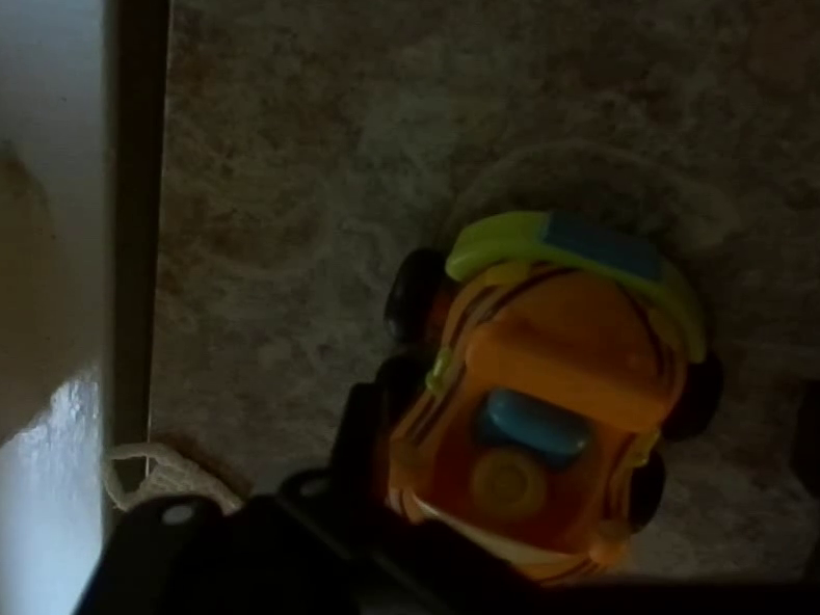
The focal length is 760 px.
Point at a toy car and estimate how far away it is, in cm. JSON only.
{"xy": [557, 372], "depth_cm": 17.6}
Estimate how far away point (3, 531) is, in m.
0.448
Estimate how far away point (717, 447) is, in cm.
25.1
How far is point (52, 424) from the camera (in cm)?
39.7
